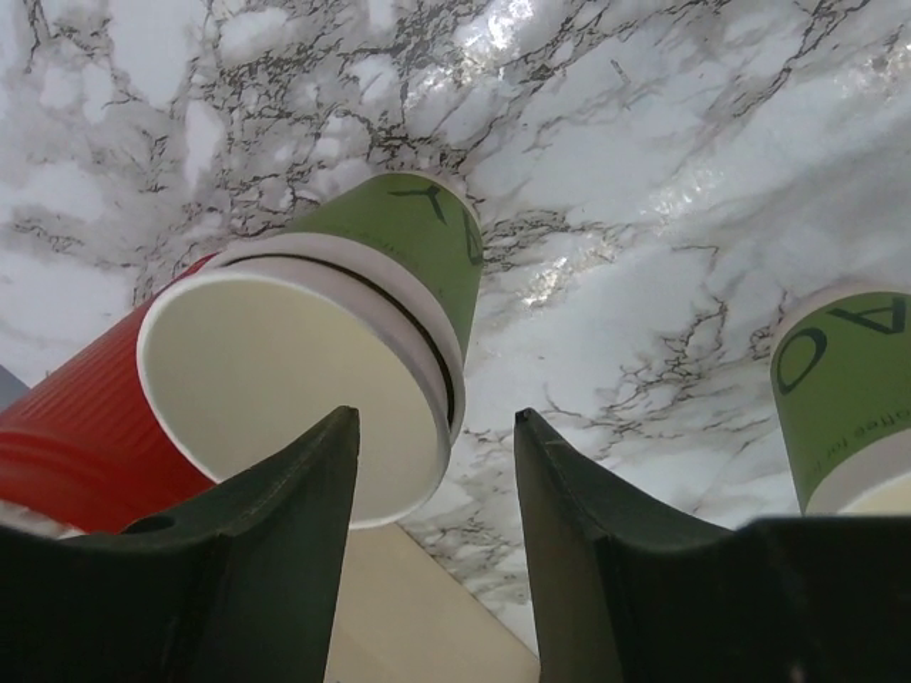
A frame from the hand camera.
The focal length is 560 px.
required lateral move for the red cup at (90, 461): Left
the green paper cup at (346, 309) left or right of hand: Left
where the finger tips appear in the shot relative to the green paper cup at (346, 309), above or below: Below
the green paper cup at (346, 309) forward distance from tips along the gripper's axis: 7 millimeters
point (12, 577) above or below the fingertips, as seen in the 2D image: Below
